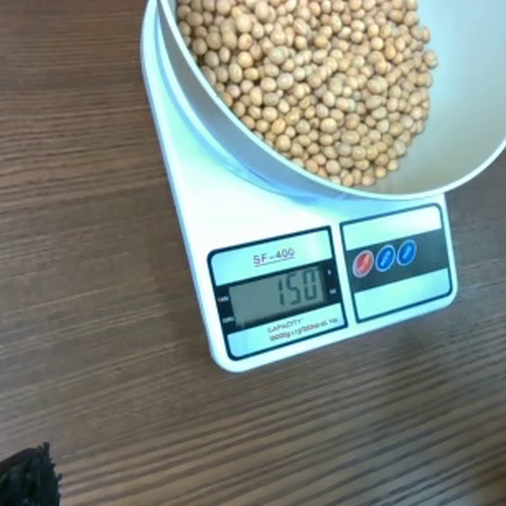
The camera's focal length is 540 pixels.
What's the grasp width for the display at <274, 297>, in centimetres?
2.0 cm

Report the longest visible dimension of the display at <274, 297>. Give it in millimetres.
48 mm

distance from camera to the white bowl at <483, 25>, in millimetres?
256 mm

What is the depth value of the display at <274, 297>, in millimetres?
270 mm

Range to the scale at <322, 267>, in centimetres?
28.0 cm

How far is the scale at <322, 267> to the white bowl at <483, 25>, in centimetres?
14.1 cm

